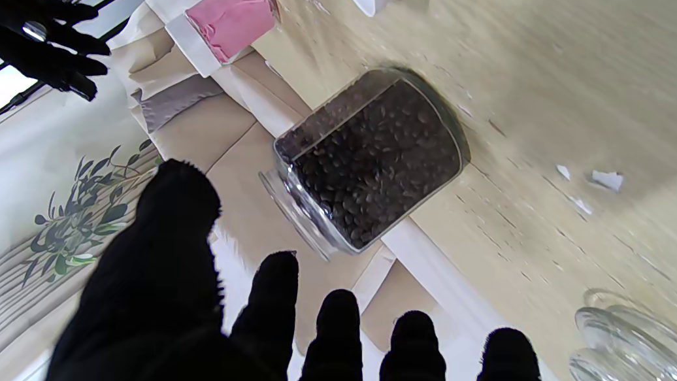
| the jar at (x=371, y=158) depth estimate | 254mm |
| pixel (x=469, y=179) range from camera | 315mm |
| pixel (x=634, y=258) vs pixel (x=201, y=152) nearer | pixel (x=634, y=258) |
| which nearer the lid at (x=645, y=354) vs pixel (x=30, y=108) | the lid at (x=645, y=354) |
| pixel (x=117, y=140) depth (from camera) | 803mm |
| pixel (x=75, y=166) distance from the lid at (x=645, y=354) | 983mm |
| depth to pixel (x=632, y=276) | 218mm |
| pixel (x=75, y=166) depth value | 794mm |
